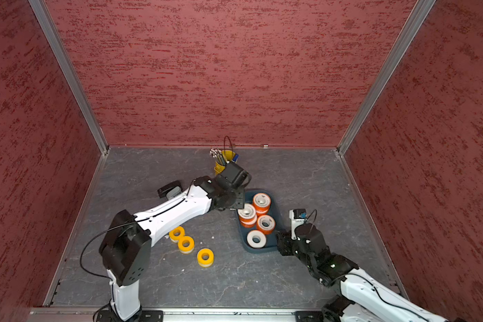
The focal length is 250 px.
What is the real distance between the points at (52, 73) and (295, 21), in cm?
85.1
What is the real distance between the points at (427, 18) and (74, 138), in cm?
131.0
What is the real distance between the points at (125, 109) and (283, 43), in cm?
70.0
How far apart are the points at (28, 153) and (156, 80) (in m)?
0.51
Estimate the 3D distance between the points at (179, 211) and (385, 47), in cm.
94.2
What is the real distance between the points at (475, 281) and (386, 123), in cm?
57.0
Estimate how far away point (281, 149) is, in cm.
125.3
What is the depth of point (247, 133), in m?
1.20
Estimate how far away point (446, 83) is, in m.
0.72
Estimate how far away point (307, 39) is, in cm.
86.5
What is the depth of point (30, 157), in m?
0.77
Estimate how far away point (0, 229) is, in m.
0.66
